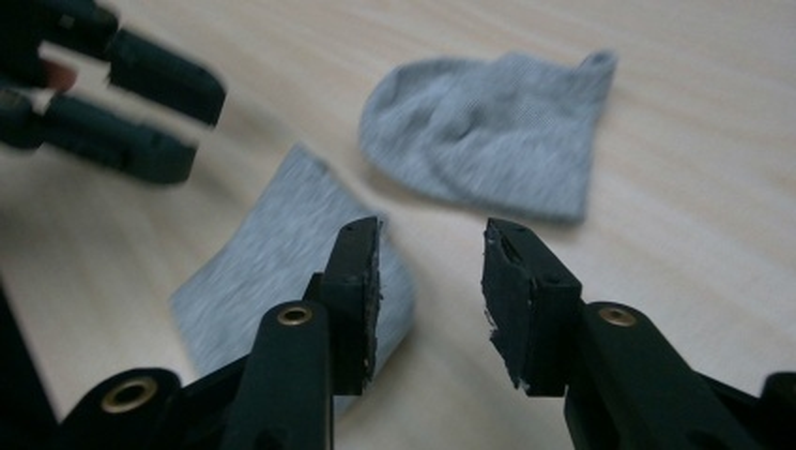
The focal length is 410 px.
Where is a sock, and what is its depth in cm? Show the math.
Position in the image: (487, 149)
Opposite edges: (370, 95), (592, 140)
Apparent size = √((592 − 370)² + (140 − 95)²) = 227 px
Physical size ≈ 9.2 cm
Depth = focal length × physical size / apparent size = 410 × 9.2 / 227 = 16.6 cm
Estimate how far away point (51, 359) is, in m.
0.163
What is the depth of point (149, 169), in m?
0.133
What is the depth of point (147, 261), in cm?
17.8
